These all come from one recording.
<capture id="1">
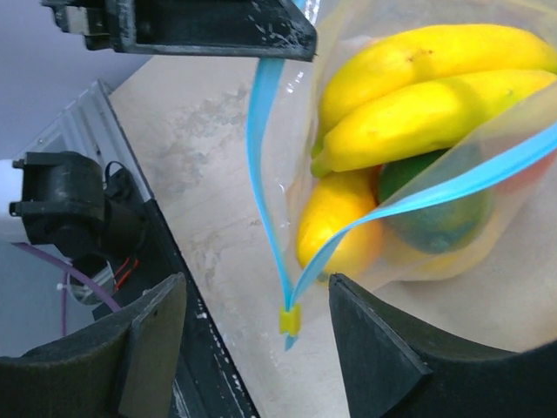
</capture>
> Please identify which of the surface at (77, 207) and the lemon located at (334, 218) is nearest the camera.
The lemon located at (334, 218).
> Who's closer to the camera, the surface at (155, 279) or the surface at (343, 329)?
The surface at (343, 329).
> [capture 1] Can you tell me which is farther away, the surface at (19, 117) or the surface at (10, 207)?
The surface at (19, 117).
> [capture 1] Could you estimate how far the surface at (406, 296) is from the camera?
32.7 cm.
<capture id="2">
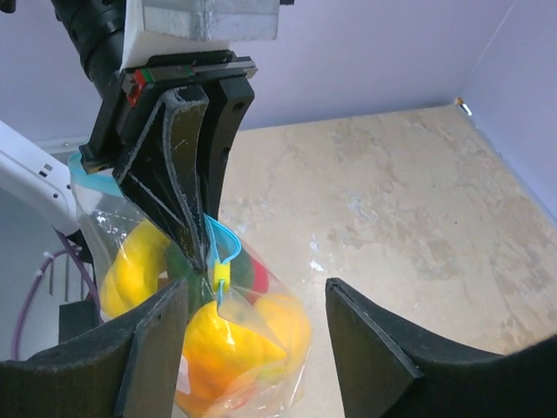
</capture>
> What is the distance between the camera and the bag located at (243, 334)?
24.8 cm.
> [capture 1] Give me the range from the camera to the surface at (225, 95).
48.7 cm.
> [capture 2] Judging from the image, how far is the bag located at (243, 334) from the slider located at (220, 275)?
6.4 cm.
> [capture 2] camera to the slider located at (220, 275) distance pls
20.5 cm.
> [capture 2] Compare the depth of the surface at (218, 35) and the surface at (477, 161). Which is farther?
The surface at (477, 161).
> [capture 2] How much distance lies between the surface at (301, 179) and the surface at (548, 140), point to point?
46.4 cm.
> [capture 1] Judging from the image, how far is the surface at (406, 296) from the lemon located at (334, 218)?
14.2 cm.
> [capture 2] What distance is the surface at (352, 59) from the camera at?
74.8 cm.
